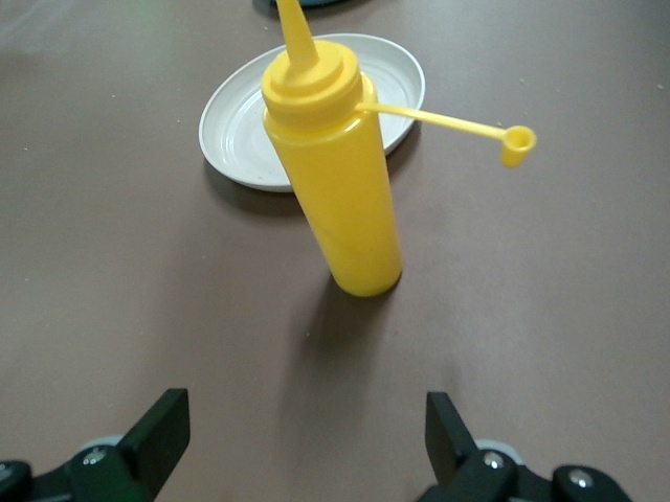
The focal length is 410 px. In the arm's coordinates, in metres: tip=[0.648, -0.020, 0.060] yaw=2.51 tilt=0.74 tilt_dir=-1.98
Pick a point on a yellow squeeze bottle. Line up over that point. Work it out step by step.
Yellow squeeze bottle: at (325, 136)
Spot straight below the gripper: (341, 429)
Offset right in the image: about 0.021 m, ignoring height (the point only appears left of the landing spot because of the viewpoint)
Offset up in the image: about 0.076 m
Image right, in the arm's axes = (cos(yaw), sin(yaw)) = (cos(2.51), sin(2.51)) = (-0.807, 0.590)
Image up, in the arm's axes = (-sin(yaw), cos(yaw)) = (-0.590, -0.807)
Move = offset right * image right + offset up * image up = 0.021 * (-0.807, 0.590) + 0.076 * (-0.590, -0.807) = (-0.062, -0.049) m
New position = tip + move = (0.648, -0.020) + (-0.062, -0.049) = (0.586, -0.069) m
Distance to move = sqrt((-0.062)^2 + (-0.049)^2) = 0.079 m
Lined up before the move (within 0.02 m)? 0.079 >= 0.02, so no
